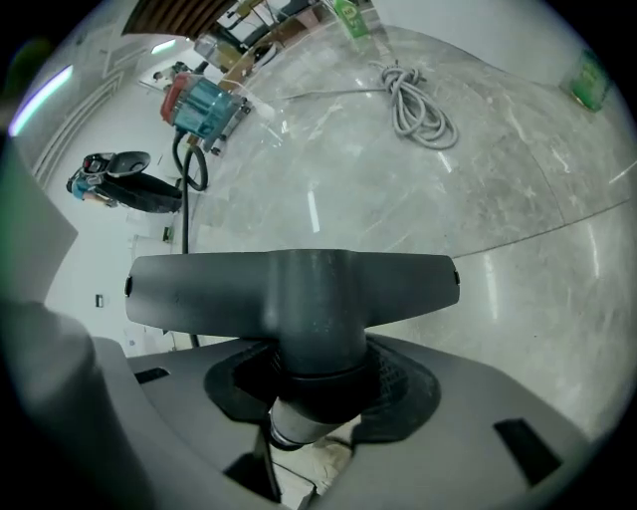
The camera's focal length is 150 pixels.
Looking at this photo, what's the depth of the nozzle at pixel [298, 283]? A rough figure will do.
67 millimeters
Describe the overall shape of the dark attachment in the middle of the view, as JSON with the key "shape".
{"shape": "T-shaped"}
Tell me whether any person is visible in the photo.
Yes, there is a person in the background on the left.
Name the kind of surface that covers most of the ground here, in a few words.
Shiny grey marble-like tile floor
